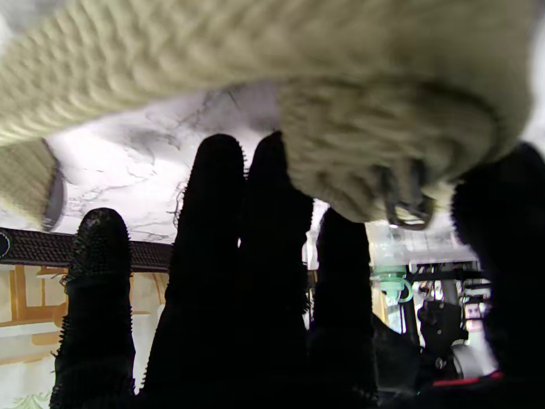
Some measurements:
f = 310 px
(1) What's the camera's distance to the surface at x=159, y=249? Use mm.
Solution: 402
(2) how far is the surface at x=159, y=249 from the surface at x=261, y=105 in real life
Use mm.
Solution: 339
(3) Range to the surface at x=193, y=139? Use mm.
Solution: 133
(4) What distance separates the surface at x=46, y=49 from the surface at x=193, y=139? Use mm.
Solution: 67
